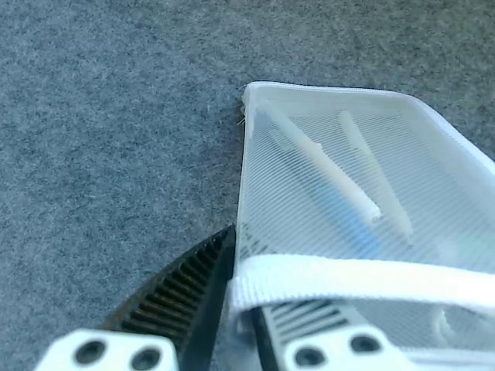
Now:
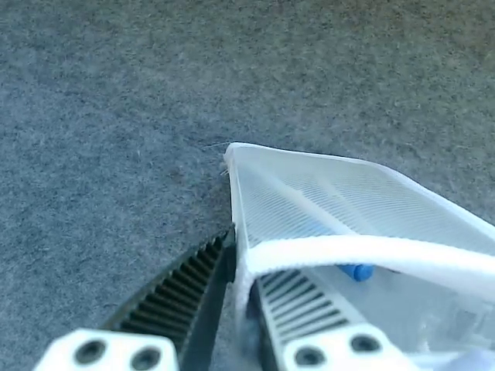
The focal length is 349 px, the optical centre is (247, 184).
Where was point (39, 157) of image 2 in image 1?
[98, 93]
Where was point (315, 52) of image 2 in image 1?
[434, 23]
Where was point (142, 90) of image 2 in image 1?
[222, 36]
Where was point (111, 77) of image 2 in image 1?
[190, 15]
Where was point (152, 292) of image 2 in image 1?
on the gripper
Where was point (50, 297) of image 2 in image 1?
[89, 250]
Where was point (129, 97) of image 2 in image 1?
[206, 41]
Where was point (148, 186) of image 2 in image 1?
[211, 148]
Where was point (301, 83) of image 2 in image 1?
[411, 57]
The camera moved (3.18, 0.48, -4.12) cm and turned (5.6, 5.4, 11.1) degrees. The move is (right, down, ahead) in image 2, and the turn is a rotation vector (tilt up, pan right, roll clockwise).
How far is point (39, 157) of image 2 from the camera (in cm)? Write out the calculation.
In image 1: (98, 93)
Lens distortion: small
With the camera's turn undone = (98, 93) rotated by (-5.6, -5.4, -11.1) degrees = (48, 159)
Disparity in x = 48 - 39 = 9 px, too small to triangulate
Estimated depth ~ 31.1 cm
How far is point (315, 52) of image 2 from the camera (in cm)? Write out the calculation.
In image 1: (434, 23)
Lens distortion: small
With the camera's turn undone = (434, 23) rotated by (-5.6, -5.4, -11.1) degrees = (359, 41)
Disparity in x = 359 - 315 = 44 px
Pixels from centre = 359 - 247 = 112 px
Depth = (focal length * move right - pixels from centre * move ahead) / disparity = (349 * 3.18 - 112 * (-4.12)) / 44 = (1109.82 - (-461.44)) / 44 = 1571.26 / 44 = 35.7 cm
